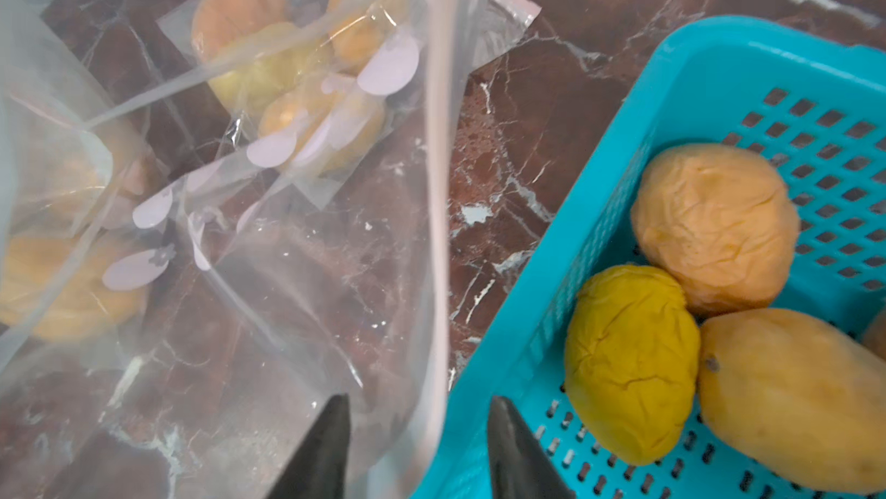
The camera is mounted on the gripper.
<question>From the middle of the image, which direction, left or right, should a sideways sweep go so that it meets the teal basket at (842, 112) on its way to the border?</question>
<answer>right</answer>
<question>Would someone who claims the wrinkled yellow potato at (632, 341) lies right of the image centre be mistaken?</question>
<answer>no</answer>
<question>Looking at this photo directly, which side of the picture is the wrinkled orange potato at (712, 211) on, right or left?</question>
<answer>right</answer>
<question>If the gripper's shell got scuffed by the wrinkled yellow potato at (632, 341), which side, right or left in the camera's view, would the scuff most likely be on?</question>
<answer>right</answer>
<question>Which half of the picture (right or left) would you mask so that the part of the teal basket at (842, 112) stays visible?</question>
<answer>left</answer>
